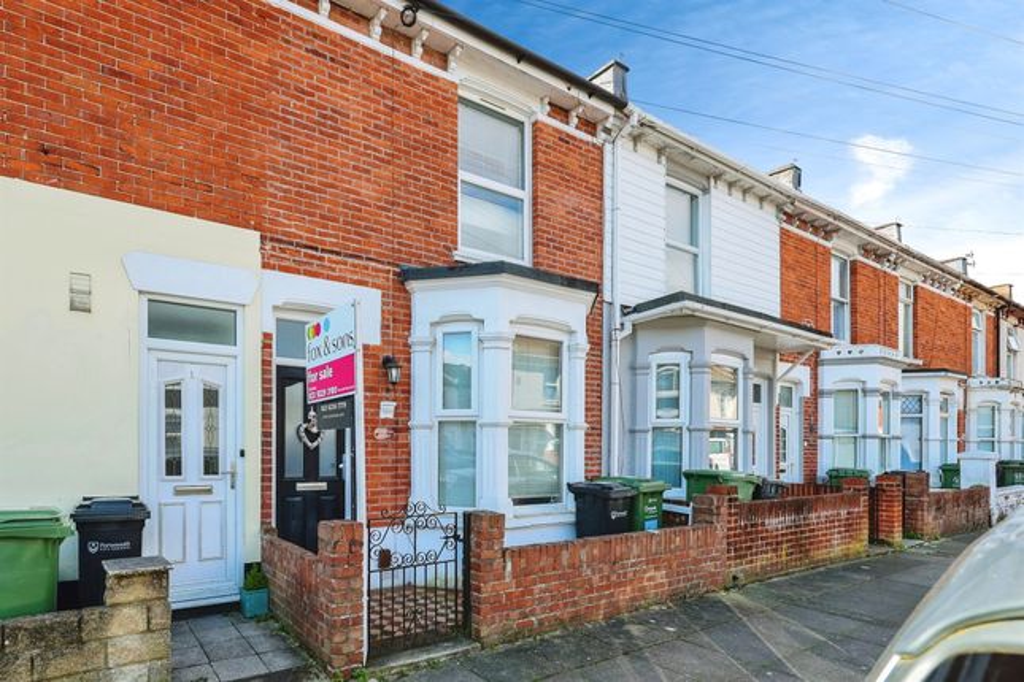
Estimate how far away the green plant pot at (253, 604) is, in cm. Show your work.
Edges: (255, 588), (255, 618)
True span ≈ 25.6 cm
Span in pixels = 618 - 588 = 30 px
Focal length ≈ 660 px
Depth = focal length * true span / span in pixels = 660 * 25.6 / 30 = 563.2 cm
